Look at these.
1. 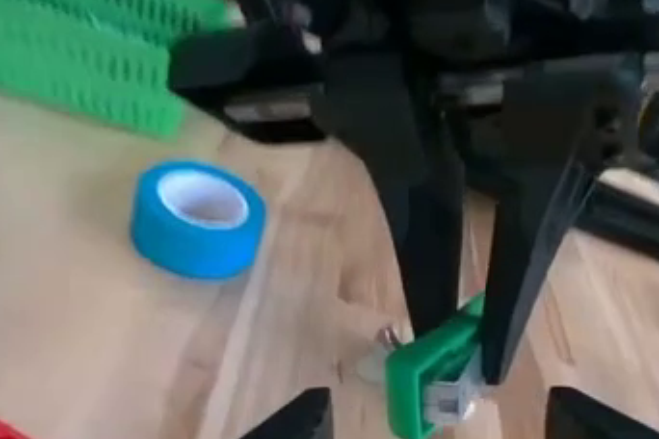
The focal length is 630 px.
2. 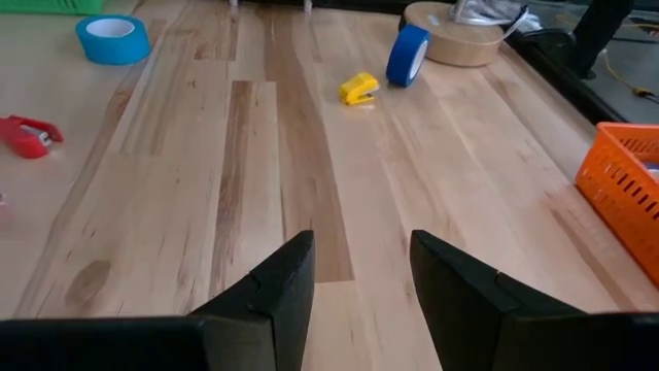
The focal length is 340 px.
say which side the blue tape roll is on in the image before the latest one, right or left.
Left
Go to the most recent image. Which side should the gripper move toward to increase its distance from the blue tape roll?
Right
